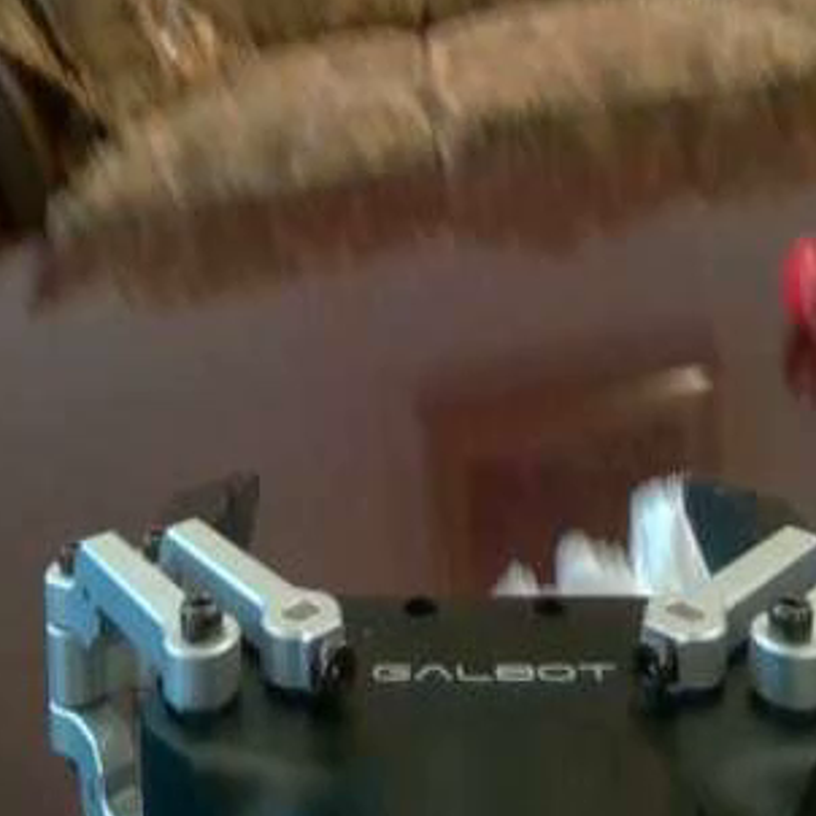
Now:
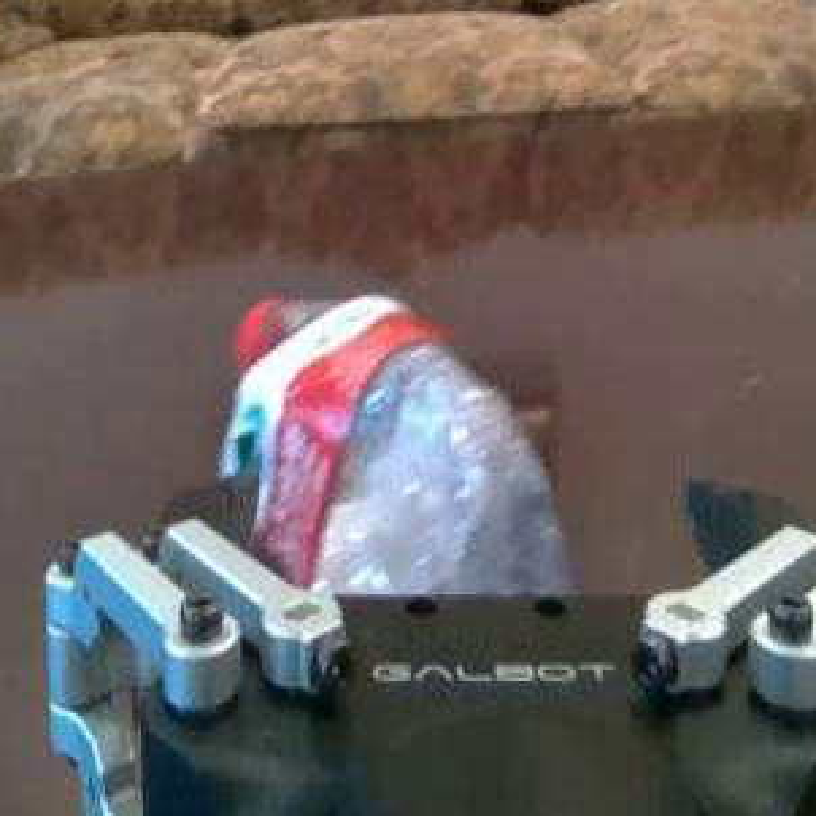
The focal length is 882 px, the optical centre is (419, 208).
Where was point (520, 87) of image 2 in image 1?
[753, 65]
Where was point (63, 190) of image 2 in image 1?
[446, 181]
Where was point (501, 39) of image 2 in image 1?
[708, 15]
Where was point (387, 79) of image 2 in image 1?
[622, 63]
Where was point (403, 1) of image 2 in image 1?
out of view
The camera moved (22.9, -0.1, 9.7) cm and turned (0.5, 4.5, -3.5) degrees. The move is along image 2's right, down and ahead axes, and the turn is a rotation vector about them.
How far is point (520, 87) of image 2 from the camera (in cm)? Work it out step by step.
Match in image 1: (753, 65)
Lens distortion: small, but non-square pixels can throw off triangulation
Depth by eye ≈ 109.3 cm
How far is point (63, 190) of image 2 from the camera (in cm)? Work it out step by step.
Match in image 1: (446, 181)
Lens distortion: small
With the camera's turn undone = (446, 181) rotated by (-0.5, -4.5, 3.5) degrees = (378, 188)
Parallax in x = 378 - 63 = 315 px
Pixels from centre = 378 - 419 = -41 px
Depth = (focal length · move right - pixels from centre · move ahead) / parallax = (882 · 22.9 - (-41) · 9.7) / 315 = (20197.8 - (-397.7)) / 315 = 20595.5 / 315 = 65.4 cm
